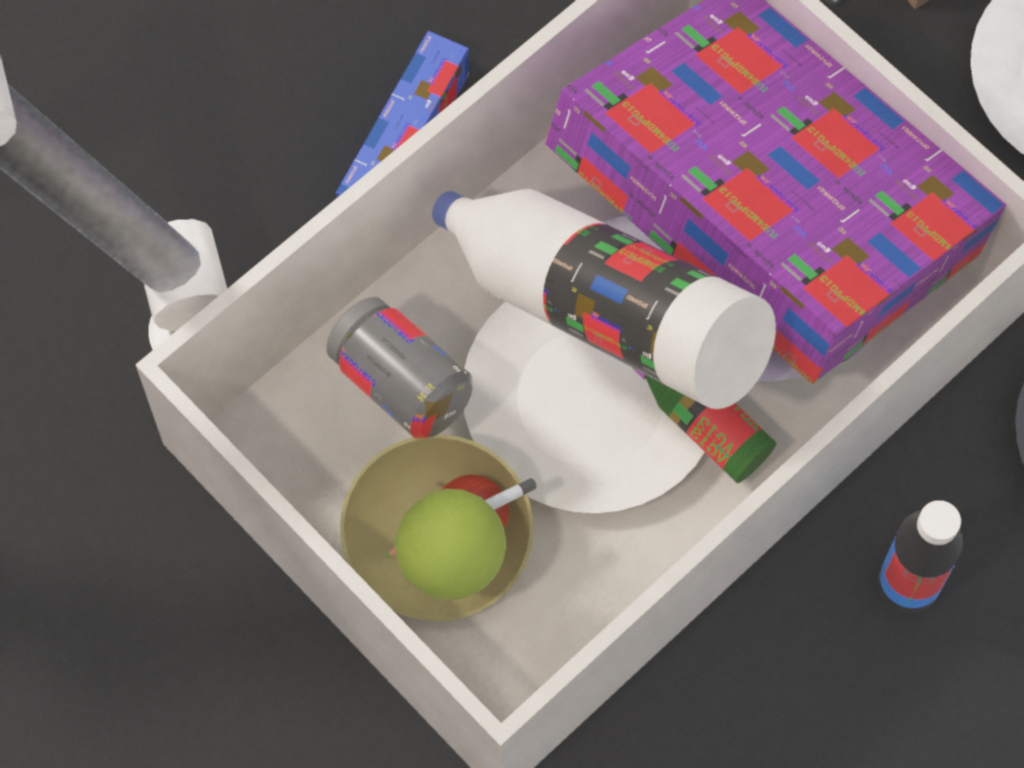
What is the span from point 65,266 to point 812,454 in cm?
66.0

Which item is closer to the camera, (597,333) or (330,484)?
(597,333)

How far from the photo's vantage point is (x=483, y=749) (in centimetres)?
186.5

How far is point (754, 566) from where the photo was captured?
2028 mm

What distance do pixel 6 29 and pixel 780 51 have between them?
2.224 feet

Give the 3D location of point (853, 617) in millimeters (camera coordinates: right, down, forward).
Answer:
(271, 185, 2012)

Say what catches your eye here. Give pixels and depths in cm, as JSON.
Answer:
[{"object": "bottle", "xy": [716, 430], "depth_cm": 200.0}]

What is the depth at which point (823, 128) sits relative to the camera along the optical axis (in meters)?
1.997

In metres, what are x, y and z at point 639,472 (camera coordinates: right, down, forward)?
(0.103, 0.071, 2.043)

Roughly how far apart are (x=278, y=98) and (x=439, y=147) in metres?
0.235

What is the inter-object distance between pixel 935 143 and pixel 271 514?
602 mm

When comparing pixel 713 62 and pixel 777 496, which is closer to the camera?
pixel 777 496

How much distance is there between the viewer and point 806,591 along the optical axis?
202.0 cm

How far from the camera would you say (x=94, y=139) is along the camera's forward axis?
2.167m

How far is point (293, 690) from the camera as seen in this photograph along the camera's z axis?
1988 millimetres

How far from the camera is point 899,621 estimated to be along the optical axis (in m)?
2.011

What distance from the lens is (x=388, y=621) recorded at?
183.3cm
